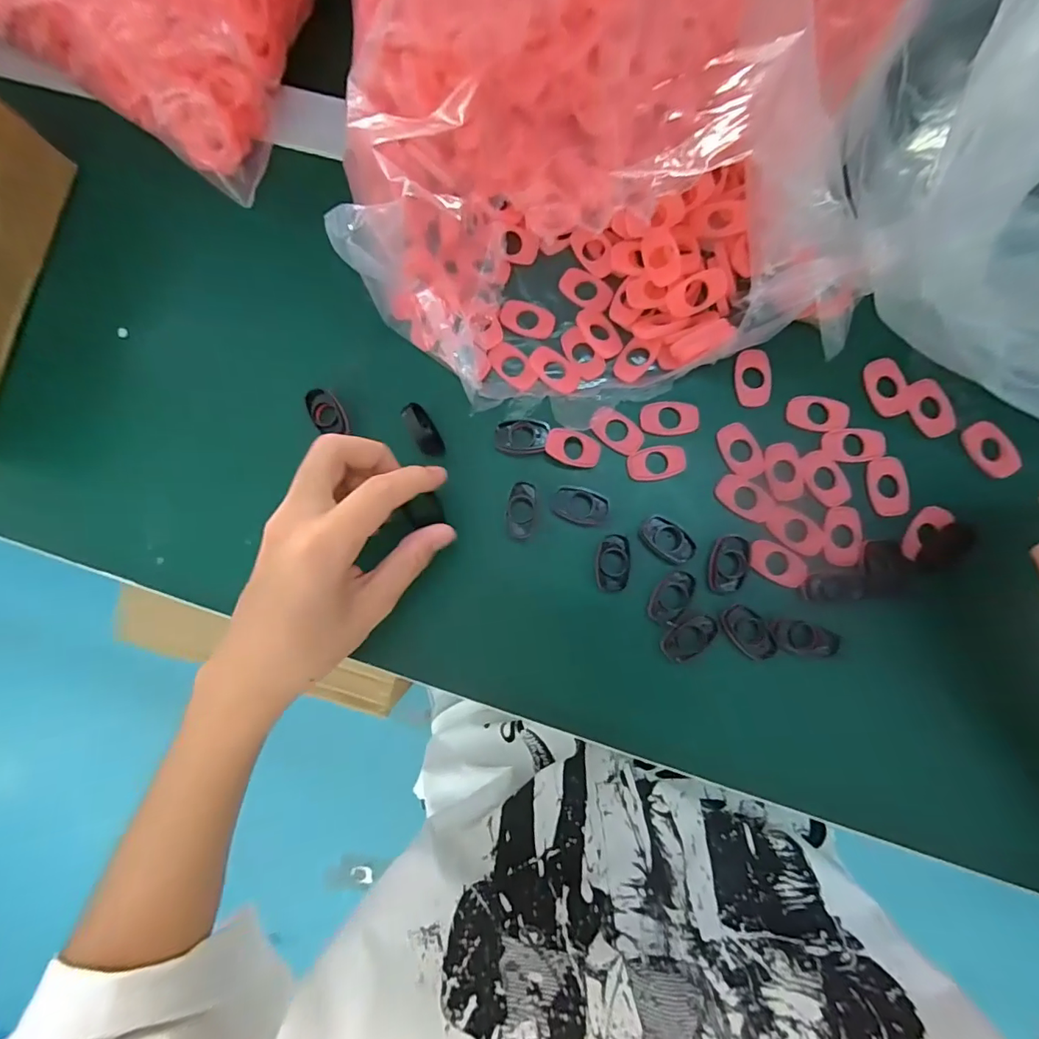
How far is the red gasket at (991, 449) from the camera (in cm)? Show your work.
Edge pixels: (970, 425), (1011, 476)
Physical size ≈ 3.6 cm
Size in pixels = sqrt((1011 - 970)^2 + (476 - 425)^2) = 65 px
Focal length ≈ 490 px
Distance from the camera = focal length * physical size / size in pixels = 490 * 3.6 / 65 = 27.1 cm
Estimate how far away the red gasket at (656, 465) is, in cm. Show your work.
Edge pixels: (626, 468), (686, 459)
Physical size ≈ 3.5 cm
Size in pixels = sqrt((686 - 626)^2 + (468 - 459)^2) = 61 px
Distance from the camera = focal length * physical size / size in pixels = 490 * 3.5 / 61 = 28.1 cm
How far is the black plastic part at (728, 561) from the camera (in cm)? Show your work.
Edge pixels: (728, 535), (728, 594)
Physical size ≈ 3.3 cm
Size in pixels = 594 - 535 = 59 px
Distance from the camera = focal length * physical size / size in pixels = 490 * 3.3 / 59 = 27.4 cm
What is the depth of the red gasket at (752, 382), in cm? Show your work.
Edge pixels: (752, 349), (752, 408)
Physical size ≈ 3.4 cm
Size in pixels = 408 - 349 = 59 px
Distance from the camera = focal length * physical size / size in pixels = 490 * 3.4 / 59 = 28.2 cm
